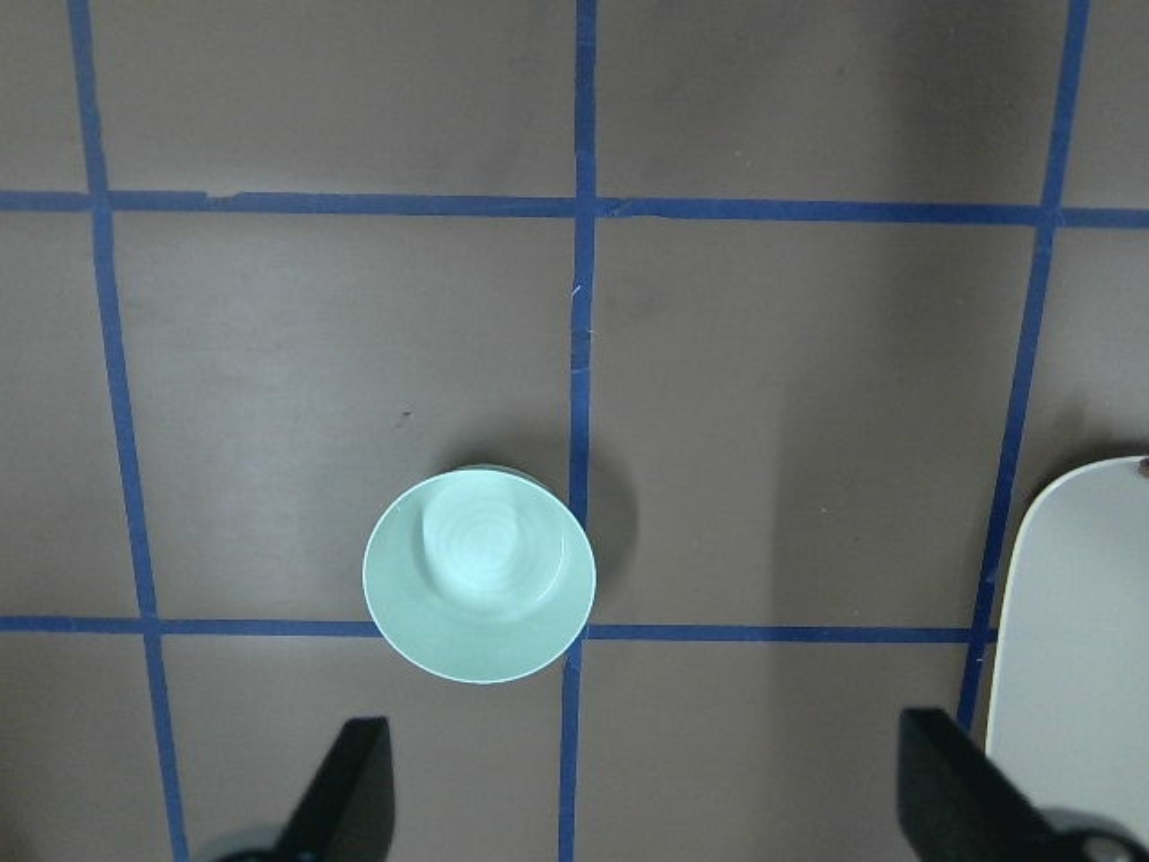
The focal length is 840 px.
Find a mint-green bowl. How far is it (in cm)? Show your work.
Pixel: (476, 561)
Opposite edges: (400, 497), (557, 654)
Apparent size = sqrt((557 - 400)^2 + (654 - 497)^2) = 222 px
Actual size: about 11.6 cm
Depth = focal length * actual size / apparent size = 840 * 11.6 / 222 = 43.9 cm
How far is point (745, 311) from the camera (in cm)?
43.2
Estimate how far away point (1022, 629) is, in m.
0.470
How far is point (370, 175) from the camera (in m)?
0.413
